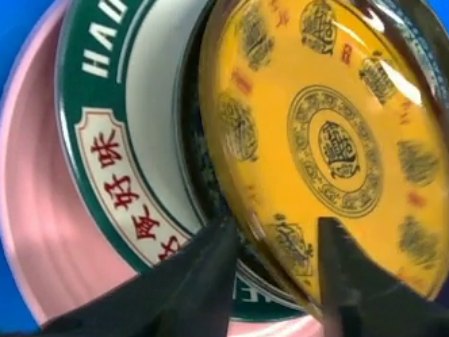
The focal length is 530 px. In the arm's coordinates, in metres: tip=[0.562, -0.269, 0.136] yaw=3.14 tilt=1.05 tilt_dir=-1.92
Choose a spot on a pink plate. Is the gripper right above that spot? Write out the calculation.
Pink plate: pixel (37, 217)
Going straight down, the gripper lands at: (244, 224)
Offset right in the picture ≈ -0.060 m
Offset up in the picture ≈ 0.003 m
Picture right, in the arm's axes = (cos(yaw), sin(yaw)) = (cos(3.14), sin(3.14)) = (-1.000, 0.002)
Picture up, in the arm's axes = (-sin(yaw), cos(yaw)) = (-0.002, -1.000)
Move = offset right · picture right + offset up · picture up = -0.060 · (-1.000, 0.002) + 0.003 · (-0.002, -1.000) = (0.060, -0.003) m
Target = tip + move = (0.562, -0.269) + (0.060, -0.003) = (0.622, -0.272) m
Length of the move = √(0.060² + (-0.003)²) = 0.060 m
Lined up (within 0.02 m)? 0.060 ≥ 0.02, so no
